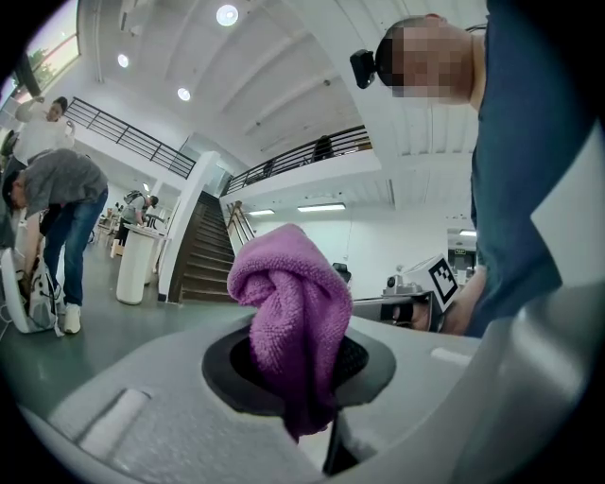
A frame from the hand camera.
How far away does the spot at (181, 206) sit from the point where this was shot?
About 64.5 inches
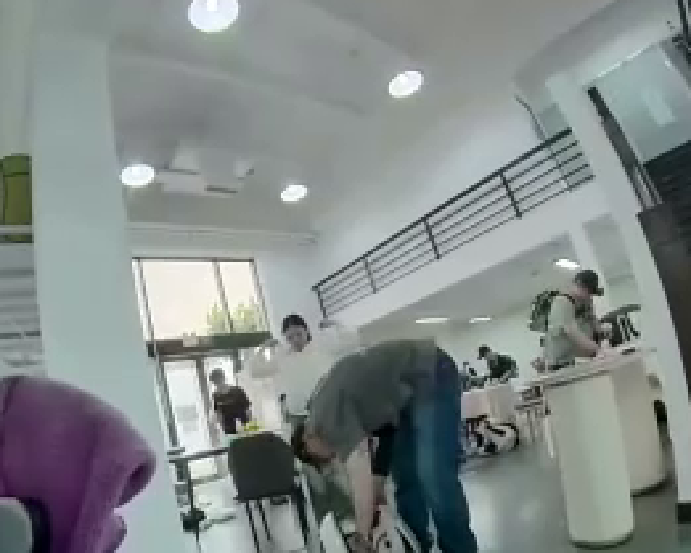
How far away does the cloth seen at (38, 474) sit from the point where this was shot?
About 4.0 inches
